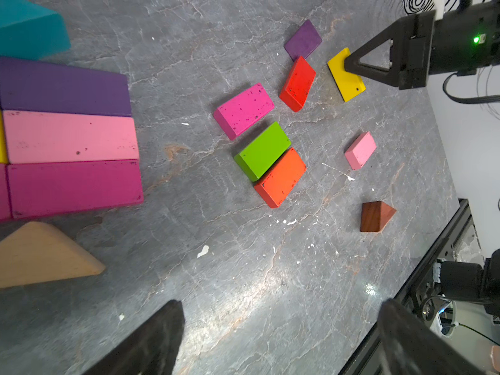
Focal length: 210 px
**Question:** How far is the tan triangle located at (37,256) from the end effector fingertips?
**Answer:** Around 12.4 cm, I'd say.

